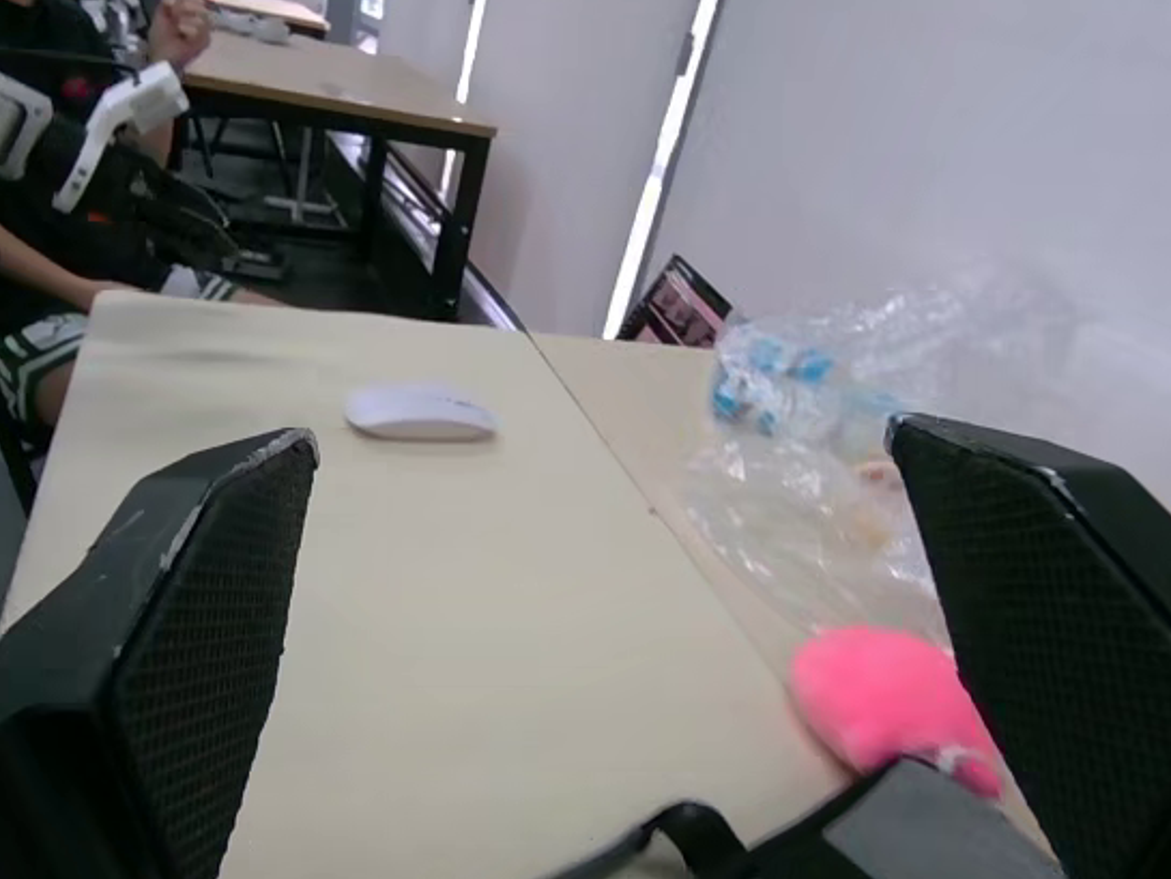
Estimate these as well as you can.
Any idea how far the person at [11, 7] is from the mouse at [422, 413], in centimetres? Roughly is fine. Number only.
83

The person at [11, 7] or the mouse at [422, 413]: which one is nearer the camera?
mouse

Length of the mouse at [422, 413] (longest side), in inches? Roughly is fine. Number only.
4

